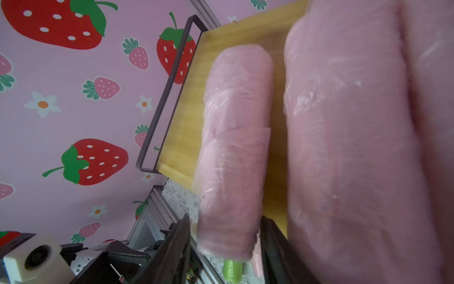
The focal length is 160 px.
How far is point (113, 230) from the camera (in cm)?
70.4
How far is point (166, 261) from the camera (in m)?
0.067
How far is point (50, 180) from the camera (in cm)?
49.6
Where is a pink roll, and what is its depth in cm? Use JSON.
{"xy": [236, 137], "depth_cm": 11.0}
